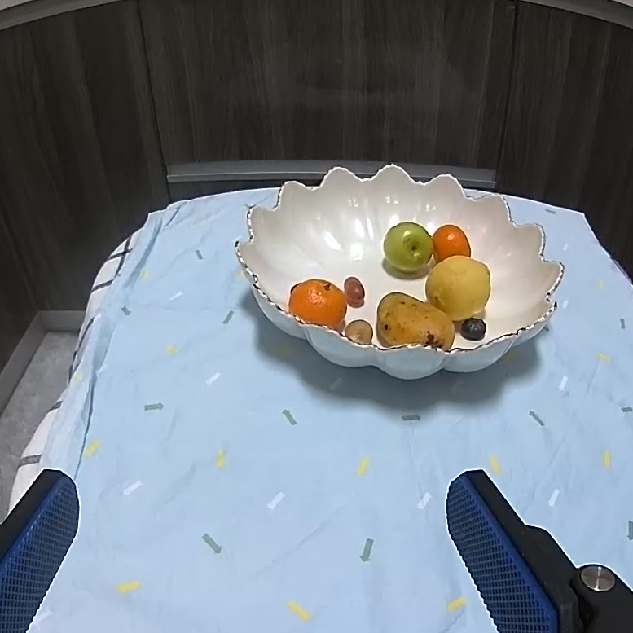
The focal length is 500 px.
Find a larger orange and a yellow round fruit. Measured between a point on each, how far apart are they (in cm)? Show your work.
Larger orange: at (318, 304), depth ≈ 39.7 cm
Yellow round fruit: at (458, 287), depth ≈ 39.1 cm
Offset across the image ≈ 11.8 cm
Depth offset = 39.7 - 39.1 = 0.6 cm
Distance = sqrt(offset across the image^2 + depth offset^2) = sqrt(11.8^2 + 0.6^2) = 11.8 cm
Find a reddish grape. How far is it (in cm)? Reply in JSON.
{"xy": [354, 290], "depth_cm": 43.9}
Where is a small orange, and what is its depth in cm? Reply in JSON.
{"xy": [450, 243], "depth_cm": 45.1}
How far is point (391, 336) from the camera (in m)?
0.384
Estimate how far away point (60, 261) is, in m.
1.016
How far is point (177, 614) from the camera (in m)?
0.255
